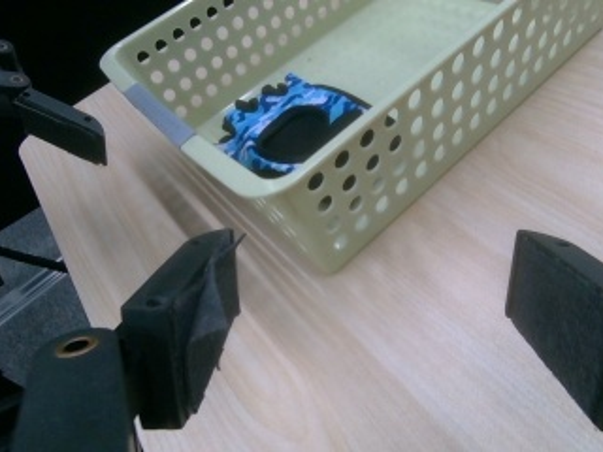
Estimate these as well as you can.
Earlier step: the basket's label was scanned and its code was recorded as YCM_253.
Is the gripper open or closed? It is open.
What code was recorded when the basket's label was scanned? YCM_253
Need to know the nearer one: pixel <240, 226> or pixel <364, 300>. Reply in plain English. Pixel <364, 300> is closer.
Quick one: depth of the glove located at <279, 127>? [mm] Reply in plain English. The glove located at <279, 127> sits about 271 millimeters away.
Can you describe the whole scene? A pale green basket with round holes in its sides sits on a light wood-grain tabletop, holding a blue and black patterned item. Black gripper fingers show at the left and right edges of the view. Beyond the table's edge on the left, the background is dark.
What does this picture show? A robot gripper is over a light wood-grain table, near a pale green plastic basket with a blue patterned item inside.
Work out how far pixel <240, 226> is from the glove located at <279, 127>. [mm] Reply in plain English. About 70 millimeters apart.
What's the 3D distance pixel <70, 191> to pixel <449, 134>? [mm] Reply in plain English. Just about 304 millimeters.
